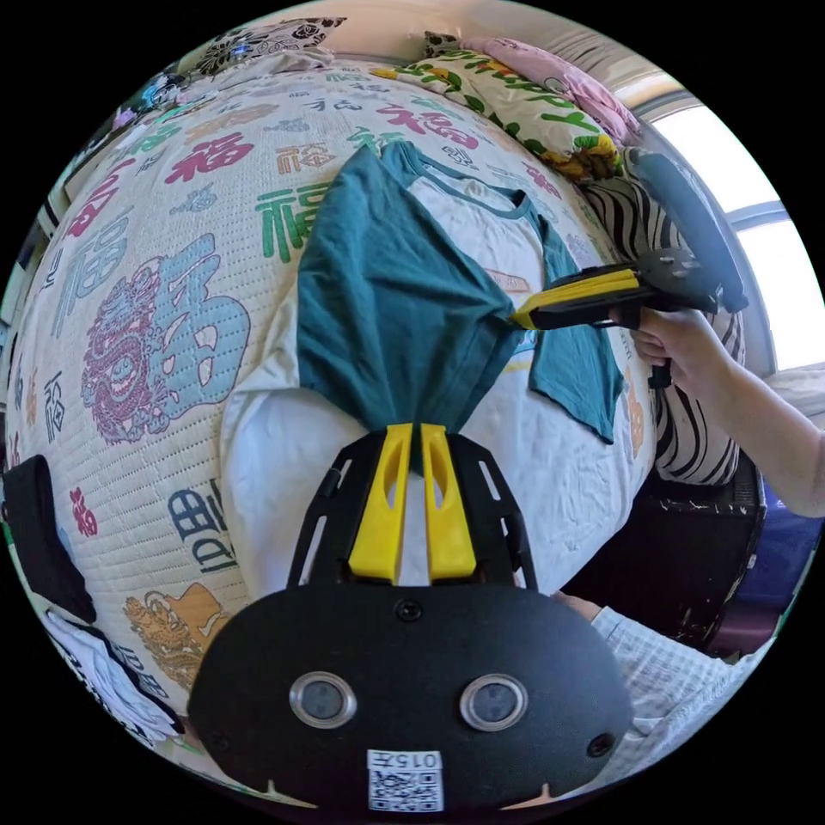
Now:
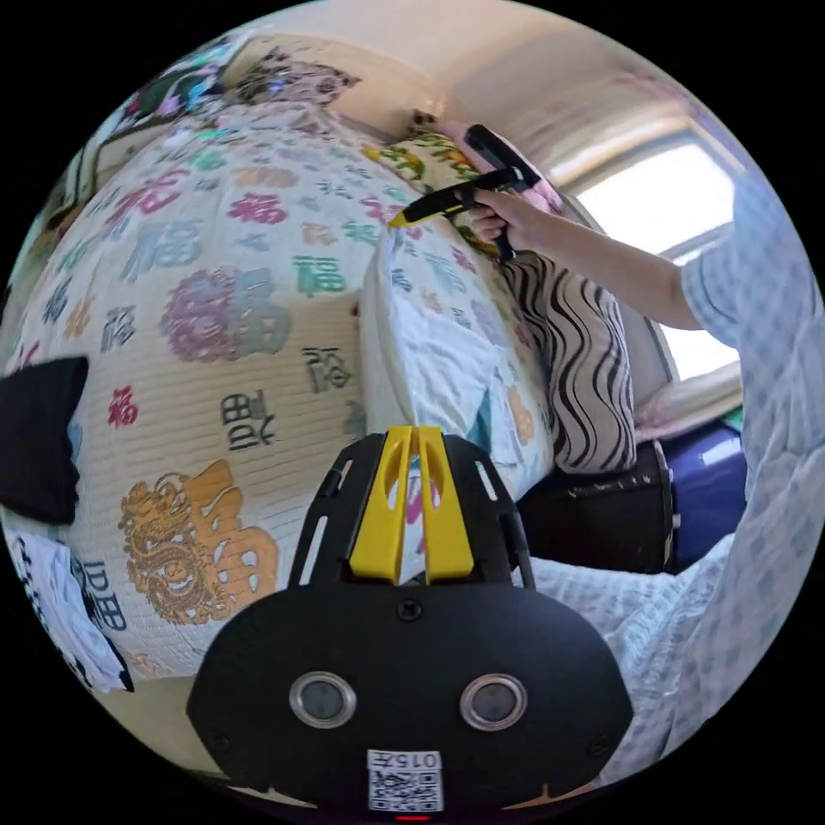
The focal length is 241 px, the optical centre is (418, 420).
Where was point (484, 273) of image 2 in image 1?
[570, 200]
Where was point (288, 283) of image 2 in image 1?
[244, 245]
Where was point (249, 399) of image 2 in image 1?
[203, 496]
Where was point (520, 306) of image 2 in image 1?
[616, 246]
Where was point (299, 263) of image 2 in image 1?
[267, 204]
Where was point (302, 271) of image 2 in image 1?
[273, 217]
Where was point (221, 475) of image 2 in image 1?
[203, 599]
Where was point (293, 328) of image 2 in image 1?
[248, 339]
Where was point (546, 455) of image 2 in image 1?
[648, 460]
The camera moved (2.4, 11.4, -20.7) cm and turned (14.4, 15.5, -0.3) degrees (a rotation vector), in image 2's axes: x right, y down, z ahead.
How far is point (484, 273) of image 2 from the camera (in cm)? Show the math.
Same point in image 1: (570, 200)
Lens distortion: too large to triangulate
Estimated depth ≈ 93.8 cm
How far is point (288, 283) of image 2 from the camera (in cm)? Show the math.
Same point in image 1: (244, 245)
Lens distortion: too large to triangulate
Estimated depth ≈ 34.8 cm
